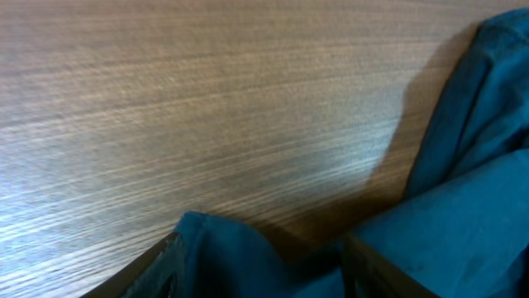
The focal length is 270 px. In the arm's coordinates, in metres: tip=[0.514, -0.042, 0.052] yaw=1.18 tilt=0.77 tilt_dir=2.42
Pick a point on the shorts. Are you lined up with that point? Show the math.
Shorts: at (223, 257)
Going straight down, the gripper lands at: (235, 237)
Offset right in the image ≈ -0.007 m
Offset up in the image ≈ -0.010 m
Image right, in the arm's axes = (cos(yaw), sin(yaw)) = (cos(1.18), sin(1.18)) = (0.381, 0.925)
Image up, in the arm's axes = (-sin(yaw), cos(yaw)) = (-0.925, 0.381)
Move = offset right × image right + offset up × image up = -0.007 × (0.381, 0.925) + (-0.010) × (-0.925, 0.381) = (0.007, -0.010) m
New position = tip + move = (0.514, -0.042) + (0.007, -0.010) = (0.521, -0.052) m
Distance to move = √(0.007² + (-0.010)²) = 0.012 m
Lined up (within 0.02 m)? 0.012 < 0.02, so yes
